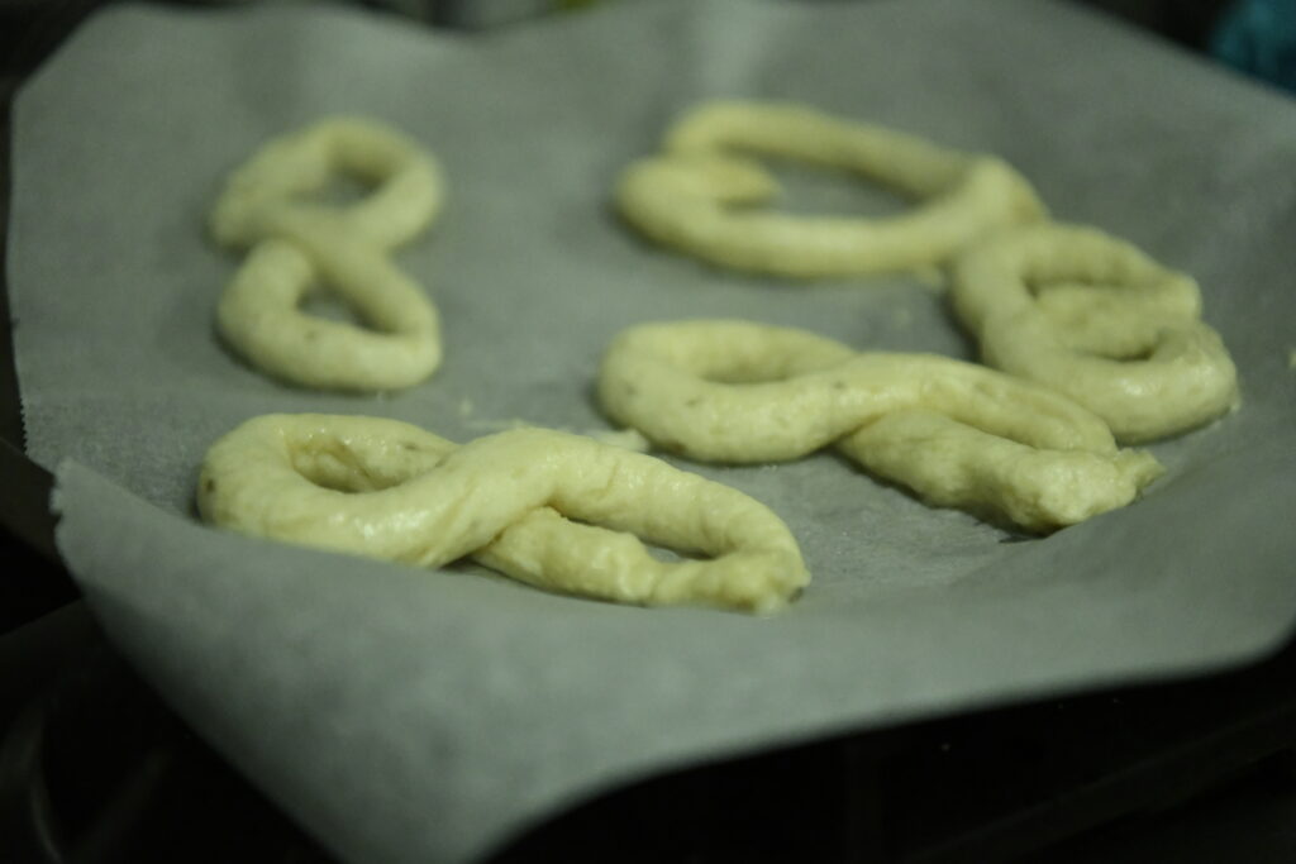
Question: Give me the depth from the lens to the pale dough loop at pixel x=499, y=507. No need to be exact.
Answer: Roughly 38 cm

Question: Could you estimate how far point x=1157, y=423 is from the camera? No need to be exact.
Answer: Roughly 42 cm

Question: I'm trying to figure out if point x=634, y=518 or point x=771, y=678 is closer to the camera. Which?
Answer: Point x=771, y=678

